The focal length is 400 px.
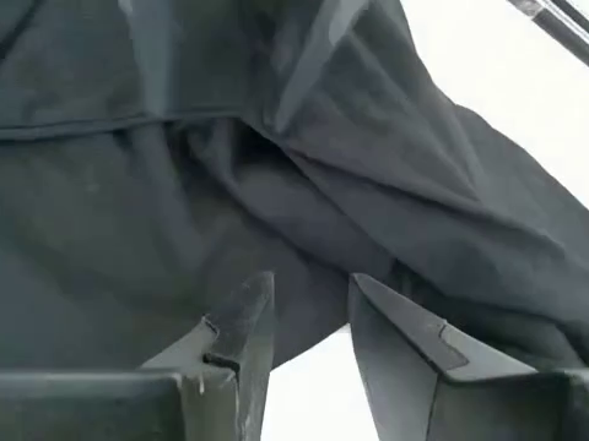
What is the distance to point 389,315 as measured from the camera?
0.08m

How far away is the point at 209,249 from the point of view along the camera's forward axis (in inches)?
5.91

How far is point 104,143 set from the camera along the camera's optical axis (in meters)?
0.14

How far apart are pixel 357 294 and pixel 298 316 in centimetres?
7.1

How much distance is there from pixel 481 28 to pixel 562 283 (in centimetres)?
26.7

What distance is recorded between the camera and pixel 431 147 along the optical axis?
0.17m

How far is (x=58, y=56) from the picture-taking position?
14.0 centimetres

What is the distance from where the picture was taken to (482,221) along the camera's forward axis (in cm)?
16.8

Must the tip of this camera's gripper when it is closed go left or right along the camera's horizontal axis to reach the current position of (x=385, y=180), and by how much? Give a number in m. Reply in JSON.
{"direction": "right", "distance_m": 0.032}

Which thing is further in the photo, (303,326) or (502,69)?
(502,69)

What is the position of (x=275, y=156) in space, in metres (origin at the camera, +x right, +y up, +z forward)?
(-0.008, 0.027, 0.164)

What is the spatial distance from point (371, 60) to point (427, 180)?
2.27 inches

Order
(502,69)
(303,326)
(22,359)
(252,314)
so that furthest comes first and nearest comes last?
(502,69)
(303,326)
(22,359)
(252,314)

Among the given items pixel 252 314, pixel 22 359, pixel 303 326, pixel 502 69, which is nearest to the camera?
pixel 252 314

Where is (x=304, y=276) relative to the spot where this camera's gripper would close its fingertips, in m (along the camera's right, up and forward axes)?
(0.000, -0.004, 0.058)

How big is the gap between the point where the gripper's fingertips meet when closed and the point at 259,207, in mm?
56

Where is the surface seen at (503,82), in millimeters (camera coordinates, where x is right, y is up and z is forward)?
(176, 116, 343)

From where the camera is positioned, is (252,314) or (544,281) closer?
(252,314)

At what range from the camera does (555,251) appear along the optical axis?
0.18m

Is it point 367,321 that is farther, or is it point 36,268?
point 36,268

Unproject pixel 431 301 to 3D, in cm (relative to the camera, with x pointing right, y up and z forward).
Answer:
(5.8, -3.5, 17.3)

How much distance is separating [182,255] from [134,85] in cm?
6.8

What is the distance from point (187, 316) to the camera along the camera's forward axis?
14.0 cm

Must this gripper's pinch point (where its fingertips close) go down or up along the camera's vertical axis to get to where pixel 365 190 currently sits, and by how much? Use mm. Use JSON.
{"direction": "up", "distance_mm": 31}

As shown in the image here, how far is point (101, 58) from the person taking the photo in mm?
145

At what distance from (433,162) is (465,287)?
5.3cm

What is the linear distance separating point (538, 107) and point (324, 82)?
28.9 centimetres
